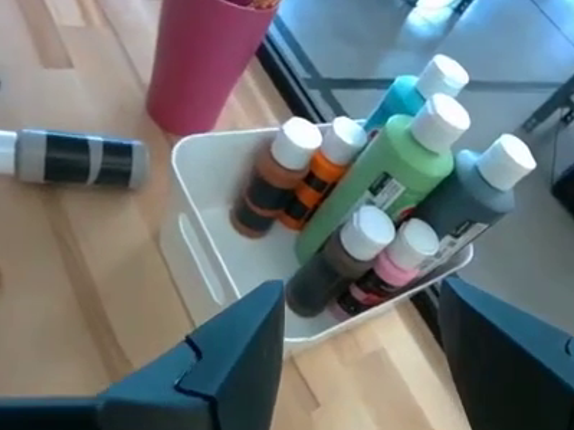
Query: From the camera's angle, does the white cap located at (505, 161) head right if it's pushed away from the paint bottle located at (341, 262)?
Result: Yes
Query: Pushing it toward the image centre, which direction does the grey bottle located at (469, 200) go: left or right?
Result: Left
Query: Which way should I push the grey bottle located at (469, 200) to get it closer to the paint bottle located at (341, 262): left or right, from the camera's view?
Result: Left
